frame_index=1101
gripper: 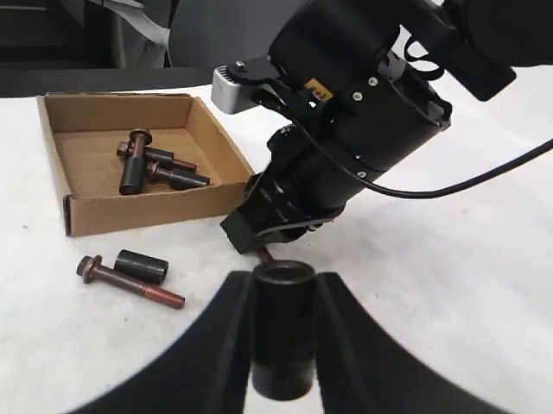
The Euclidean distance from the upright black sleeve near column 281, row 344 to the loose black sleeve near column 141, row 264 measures 0.22 m.
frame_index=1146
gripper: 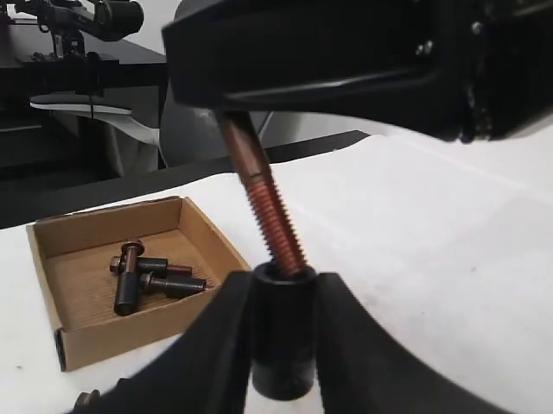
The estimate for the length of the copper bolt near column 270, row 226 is 0.05 m.
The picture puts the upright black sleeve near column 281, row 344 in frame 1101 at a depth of 0.10 m.
